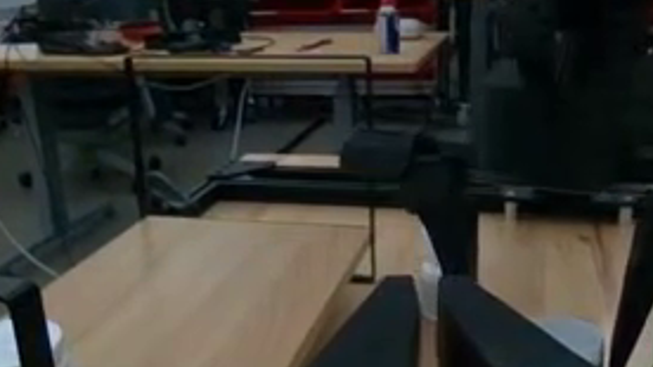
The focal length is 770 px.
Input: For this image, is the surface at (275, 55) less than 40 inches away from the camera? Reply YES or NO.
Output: NO
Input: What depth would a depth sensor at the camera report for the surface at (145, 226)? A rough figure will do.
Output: around 26 inches
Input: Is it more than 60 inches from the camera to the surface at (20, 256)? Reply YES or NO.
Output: YES
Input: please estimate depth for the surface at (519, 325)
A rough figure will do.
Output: around 3 inches
